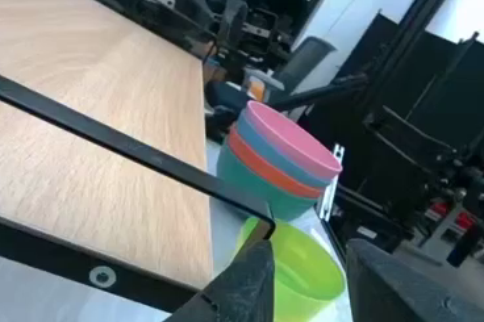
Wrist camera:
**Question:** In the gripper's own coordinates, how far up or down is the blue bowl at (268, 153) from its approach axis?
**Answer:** Down: 8.1 cm.

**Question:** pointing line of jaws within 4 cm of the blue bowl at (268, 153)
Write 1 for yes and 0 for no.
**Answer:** 0

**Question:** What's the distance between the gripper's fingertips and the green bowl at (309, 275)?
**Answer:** Around 39.0 cm.

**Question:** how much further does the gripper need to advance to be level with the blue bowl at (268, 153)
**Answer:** Around 39.4 cm.

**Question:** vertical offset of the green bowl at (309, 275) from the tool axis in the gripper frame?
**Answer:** Down: 20.8 cm.

